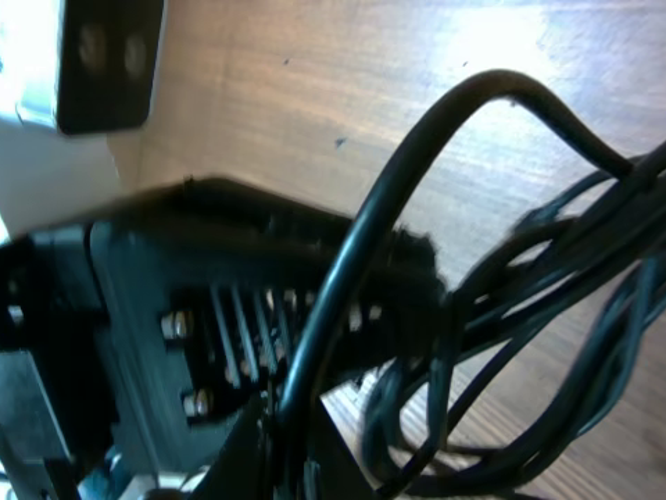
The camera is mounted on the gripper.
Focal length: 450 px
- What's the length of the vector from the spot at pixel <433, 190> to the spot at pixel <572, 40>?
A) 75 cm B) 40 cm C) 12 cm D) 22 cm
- C)
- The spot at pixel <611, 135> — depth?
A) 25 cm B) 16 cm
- A)
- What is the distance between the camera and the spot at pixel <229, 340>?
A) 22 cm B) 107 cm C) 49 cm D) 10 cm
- D)
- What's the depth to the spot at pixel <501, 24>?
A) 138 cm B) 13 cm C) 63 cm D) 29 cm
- D)
